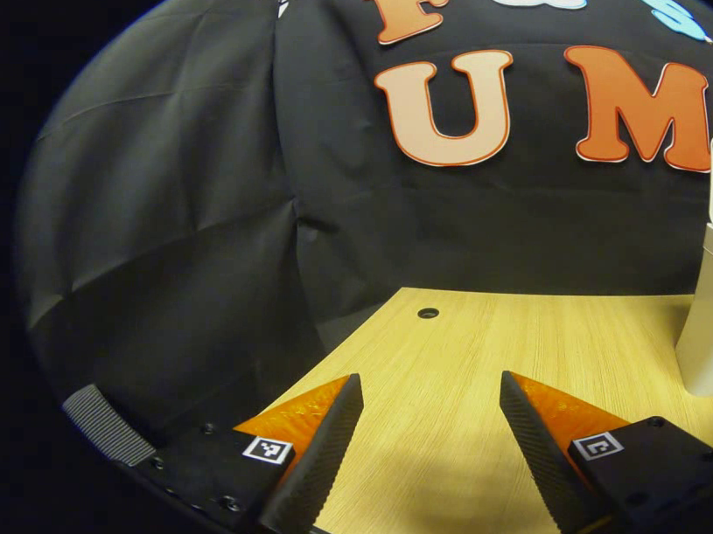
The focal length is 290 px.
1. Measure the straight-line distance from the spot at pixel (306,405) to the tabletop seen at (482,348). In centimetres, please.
44.8
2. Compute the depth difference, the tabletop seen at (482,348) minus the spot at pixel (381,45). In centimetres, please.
-7.2
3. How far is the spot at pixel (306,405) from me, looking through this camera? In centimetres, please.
11.9
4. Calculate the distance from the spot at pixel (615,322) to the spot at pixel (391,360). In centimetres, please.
48.3
